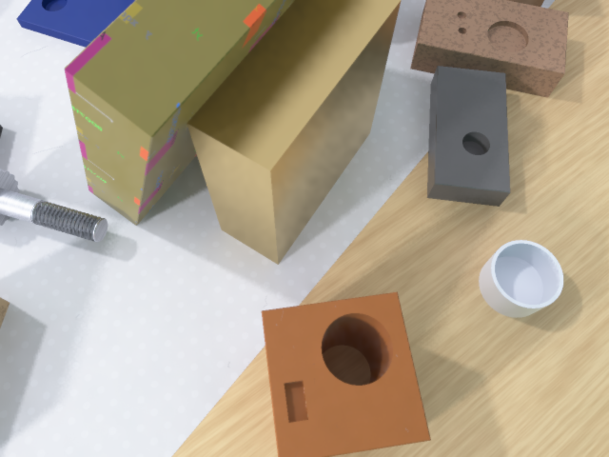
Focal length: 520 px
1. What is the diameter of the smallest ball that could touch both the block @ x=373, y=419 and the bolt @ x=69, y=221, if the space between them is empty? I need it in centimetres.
12.1 cm
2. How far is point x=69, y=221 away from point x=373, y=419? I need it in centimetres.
21.3 cm
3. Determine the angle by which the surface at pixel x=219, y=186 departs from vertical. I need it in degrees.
0 degrees
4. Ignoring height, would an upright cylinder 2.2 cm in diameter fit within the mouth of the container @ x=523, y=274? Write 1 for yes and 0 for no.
1
